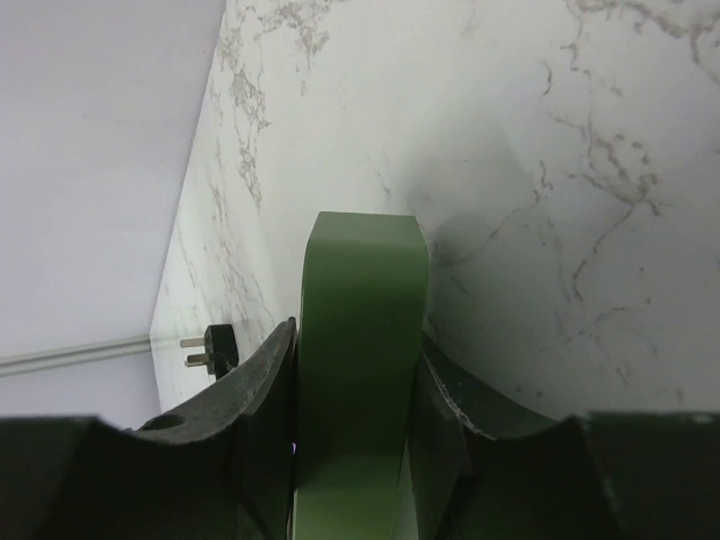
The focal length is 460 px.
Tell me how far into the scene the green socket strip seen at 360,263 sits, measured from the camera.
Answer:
10 cm
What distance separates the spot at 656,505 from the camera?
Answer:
3 cm
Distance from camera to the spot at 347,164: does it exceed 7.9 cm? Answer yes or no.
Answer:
yes
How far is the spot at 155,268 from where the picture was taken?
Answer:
64 cm
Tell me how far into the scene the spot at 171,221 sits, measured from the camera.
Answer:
54 cm
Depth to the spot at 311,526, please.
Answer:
13 cm
